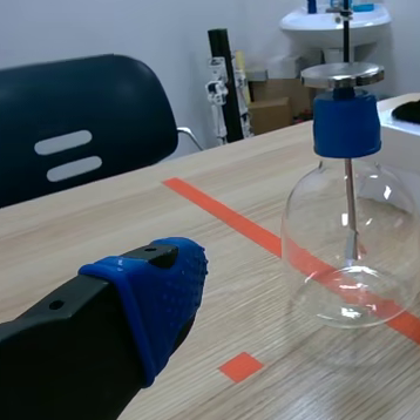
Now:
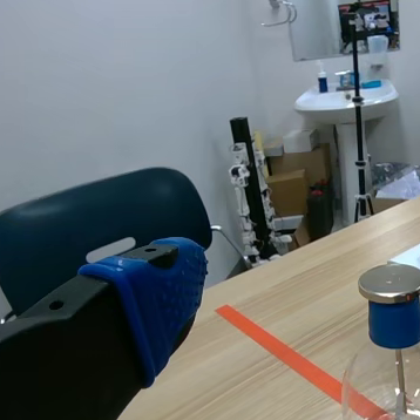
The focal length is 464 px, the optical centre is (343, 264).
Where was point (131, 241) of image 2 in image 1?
[88, 134]
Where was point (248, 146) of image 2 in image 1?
[227, 61]
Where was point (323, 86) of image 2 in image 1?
[311, 6]
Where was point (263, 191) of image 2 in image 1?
[243, 115]
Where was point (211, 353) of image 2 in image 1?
[150, 217]
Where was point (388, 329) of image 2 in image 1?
[336, 129]
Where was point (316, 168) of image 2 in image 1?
[300, 98]
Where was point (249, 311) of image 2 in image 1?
[199, 183]
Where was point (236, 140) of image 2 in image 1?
[214, 53]
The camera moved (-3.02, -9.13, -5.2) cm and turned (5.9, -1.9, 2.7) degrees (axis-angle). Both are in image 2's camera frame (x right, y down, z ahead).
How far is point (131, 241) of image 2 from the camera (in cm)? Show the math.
Same point in image 1: (88, 134)
Lens distortion: small
Corrected for the turn = (88, 134) rotated by (-5.9, 1.9, -2.7) degrees = (108, 197)
Shift in y = 197 - 241 = -44 px
Pixels from centre = 197 - 264 = -67 px
Depth = (focal length * move down - pixels from centre * move ahead) / shift = (464 * (-9.13) - (-67) * (-5.2)) / (-44) = (-4236.32 - 348.4) / (-44) = -4584.72 / (-44) = 104.2 cm
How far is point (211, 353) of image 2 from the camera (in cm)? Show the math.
Same point in image 1: (150, 217)
Lens distortion: small
Corrected for the turn = (150, 217) rotated by (-5.9, 1.9, -2.7) degrees = (168, 274)
Shift in y = 274 - 353 = -79 px
Pixels from centre = 274 - 264 = 10 px
Depth = (focal length * move down - pixels from centre * move ahead) / shift = (464 * (-9.13) - 10 * (-5.2)) / (-79) = (-4236.32 - (-52)) / (-79) = -4184.32 / (-79) = 53.0 cm
